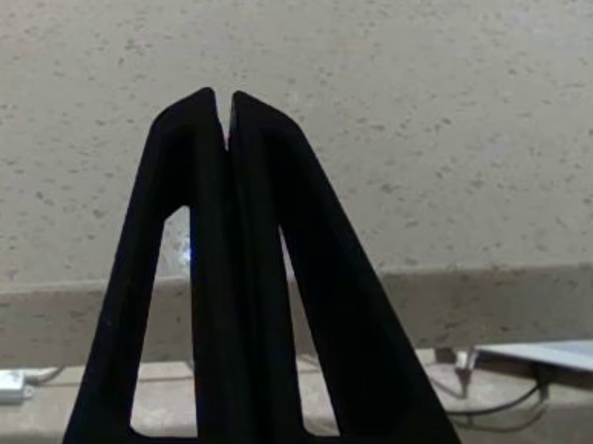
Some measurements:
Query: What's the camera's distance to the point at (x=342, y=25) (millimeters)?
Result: Approx. 424 mm
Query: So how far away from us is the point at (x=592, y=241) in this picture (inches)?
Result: Approx. 13.5 in
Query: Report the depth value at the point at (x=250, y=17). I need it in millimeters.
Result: Approx. 423 mm
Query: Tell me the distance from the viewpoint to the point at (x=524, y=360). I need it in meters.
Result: Approx. 1.419 m
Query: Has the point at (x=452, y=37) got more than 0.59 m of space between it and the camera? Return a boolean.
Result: False
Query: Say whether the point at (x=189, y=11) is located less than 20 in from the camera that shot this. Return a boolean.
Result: True
